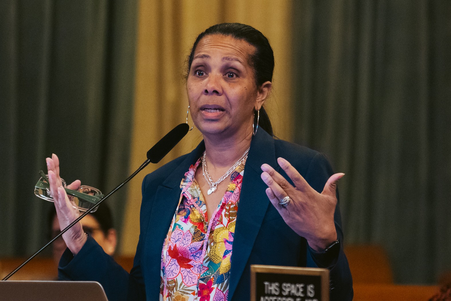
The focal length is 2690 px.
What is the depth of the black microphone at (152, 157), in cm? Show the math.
Edges: (4, 280), (184, 123)
Physical size across the line of sight ~ 41.7 cm
Size in pixels = sqrt((184 - 4)**2 + (280 - 123)**2) = 239 px
Distance from the camera = focal length * physical size / size in pixels = 2690 * 41.7 / 239 = 469.3 cm
